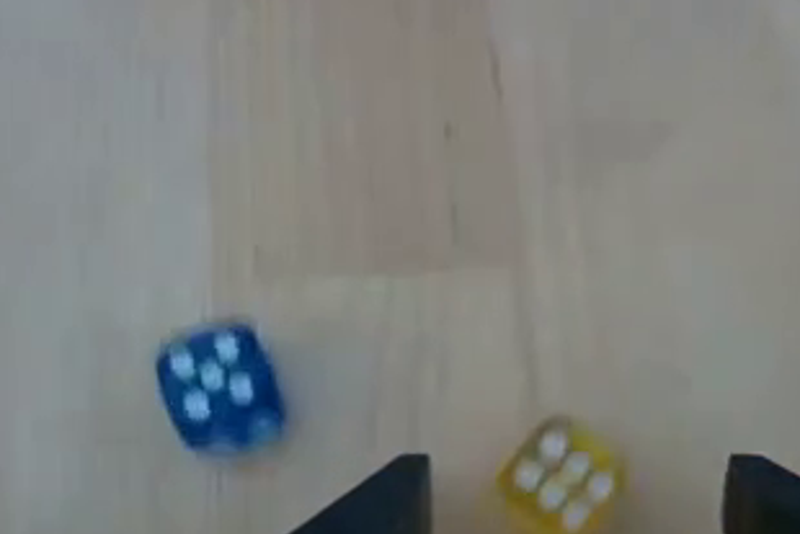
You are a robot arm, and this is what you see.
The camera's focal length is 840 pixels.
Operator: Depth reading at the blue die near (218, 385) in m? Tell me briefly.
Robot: 0.112 metres, roughly.
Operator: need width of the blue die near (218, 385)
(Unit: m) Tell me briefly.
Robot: About 0.015 metres across.
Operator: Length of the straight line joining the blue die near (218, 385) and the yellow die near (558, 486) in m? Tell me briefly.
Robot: Straight line: 0.048 metres.
